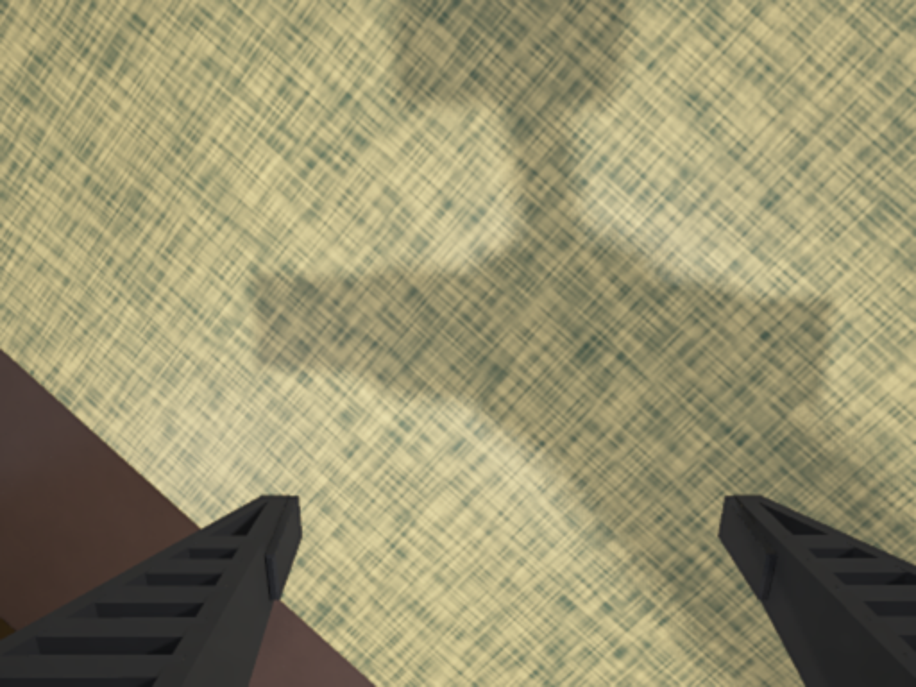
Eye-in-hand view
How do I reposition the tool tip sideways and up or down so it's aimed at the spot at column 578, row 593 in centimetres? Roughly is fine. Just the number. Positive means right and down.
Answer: [3, 9]
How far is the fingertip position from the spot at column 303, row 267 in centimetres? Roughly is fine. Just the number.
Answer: 13
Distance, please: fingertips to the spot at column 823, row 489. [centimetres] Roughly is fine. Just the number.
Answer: 13
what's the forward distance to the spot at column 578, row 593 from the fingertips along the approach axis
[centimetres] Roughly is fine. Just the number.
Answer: 8
